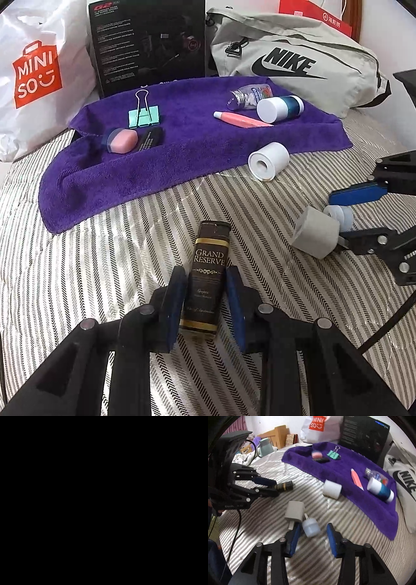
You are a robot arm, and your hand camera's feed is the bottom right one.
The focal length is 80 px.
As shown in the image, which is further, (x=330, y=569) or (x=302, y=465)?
(x=302, y=465)

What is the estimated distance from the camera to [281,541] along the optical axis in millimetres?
72

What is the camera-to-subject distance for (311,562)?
9.5cm

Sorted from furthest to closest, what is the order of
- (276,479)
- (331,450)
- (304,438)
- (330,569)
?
1. (304,438)
2. (331,450)
3. (276,479)
4. (330,569)

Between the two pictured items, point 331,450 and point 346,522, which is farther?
point 331,450

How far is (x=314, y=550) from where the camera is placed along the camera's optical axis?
106 millimetres

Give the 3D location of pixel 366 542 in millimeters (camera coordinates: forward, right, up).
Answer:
(108, 94, -68)

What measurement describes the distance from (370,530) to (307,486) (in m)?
0.162

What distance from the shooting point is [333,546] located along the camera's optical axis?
75mm

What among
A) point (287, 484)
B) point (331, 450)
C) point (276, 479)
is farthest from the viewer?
point (331, 450)

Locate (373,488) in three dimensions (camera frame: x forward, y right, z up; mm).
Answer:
(146, 138, 37)

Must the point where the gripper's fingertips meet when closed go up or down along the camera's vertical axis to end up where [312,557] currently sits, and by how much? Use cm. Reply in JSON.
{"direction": "down", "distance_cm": 4.1}

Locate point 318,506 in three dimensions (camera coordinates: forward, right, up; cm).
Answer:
(14.7, 0.8, -0.3)

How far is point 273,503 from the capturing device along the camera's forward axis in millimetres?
149

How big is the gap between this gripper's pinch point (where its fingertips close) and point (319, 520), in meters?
0.014

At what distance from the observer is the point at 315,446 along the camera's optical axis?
0.820 ft

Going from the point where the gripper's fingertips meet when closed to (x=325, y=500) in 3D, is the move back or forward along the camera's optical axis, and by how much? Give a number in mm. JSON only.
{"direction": "forward", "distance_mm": 25}

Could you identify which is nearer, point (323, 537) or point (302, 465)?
point (323, 537)

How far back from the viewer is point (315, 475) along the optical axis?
179 mm

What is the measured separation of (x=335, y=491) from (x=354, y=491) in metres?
0.037

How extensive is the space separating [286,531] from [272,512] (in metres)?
0.047

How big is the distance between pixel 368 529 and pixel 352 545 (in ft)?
0.270

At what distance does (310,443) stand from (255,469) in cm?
35.9

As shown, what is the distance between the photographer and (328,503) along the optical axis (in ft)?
0.493

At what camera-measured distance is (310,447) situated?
235 millimetres

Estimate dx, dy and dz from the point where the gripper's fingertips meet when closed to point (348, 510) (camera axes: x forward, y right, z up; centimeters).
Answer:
(1.4, 6.5, 2.6)

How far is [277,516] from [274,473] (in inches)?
5.48
